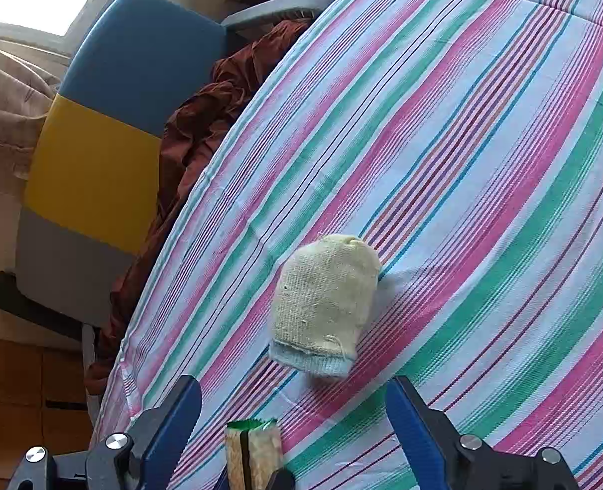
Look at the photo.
Depth reading at pixel column 397, row 93? (in inches) No need to be exact. Spell it out. seven inches
Could you estimate how far pixel column 517, row 186 is from the camera? (in inches) No need to be exact. Spell it out. five inches
Estimate depth: pixel column 256, row 135. (in inches) No need to be exact. Spell it out. twelve inches
what depth is pixel column 259, row 215 at
(in inches) No need to be exact. Spell it out. ten inches
Quick sanity check: pixel column 128, row 144 more than 60 inches out from the camera? Write 1 for yes and 0 for no. 0
Can you tell if pixel column 85, row 305 is closer to the camera than pixel column 488, row 396? Write 1 for yes and 0 for no. 0
